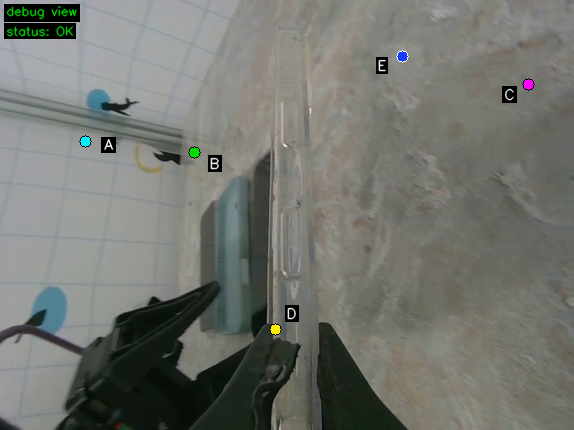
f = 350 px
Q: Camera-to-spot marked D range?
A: 8.2 cm
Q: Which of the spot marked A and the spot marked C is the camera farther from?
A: the spot marked A
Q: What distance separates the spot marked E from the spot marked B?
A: 48.0 cm
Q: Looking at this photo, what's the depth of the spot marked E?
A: 17.6 cm
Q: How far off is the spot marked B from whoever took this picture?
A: 60.1 cm
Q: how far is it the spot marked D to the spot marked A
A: 76.6 cm
